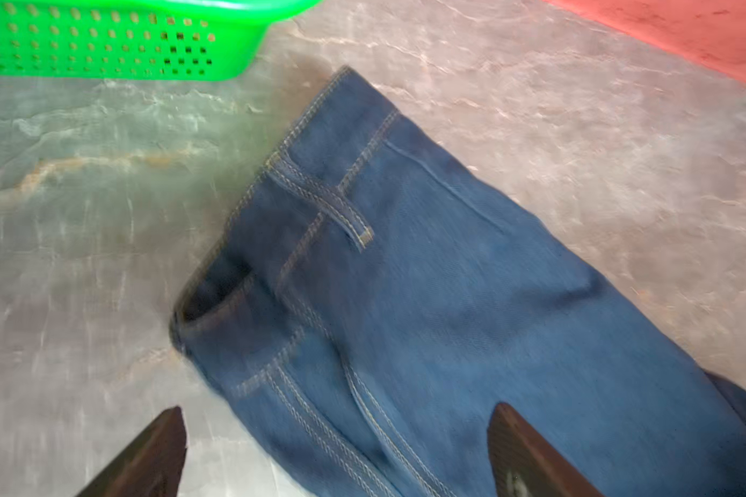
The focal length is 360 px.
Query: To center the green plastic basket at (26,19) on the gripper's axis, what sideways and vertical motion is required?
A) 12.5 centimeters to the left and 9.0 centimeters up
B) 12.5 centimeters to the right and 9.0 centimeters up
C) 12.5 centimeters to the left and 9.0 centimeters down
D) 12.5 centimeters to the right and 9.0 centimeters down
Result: A)
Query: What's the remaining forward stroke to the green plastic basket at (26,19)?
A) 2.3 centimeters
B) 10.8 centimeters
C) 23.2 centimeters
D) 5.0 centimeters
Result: B)
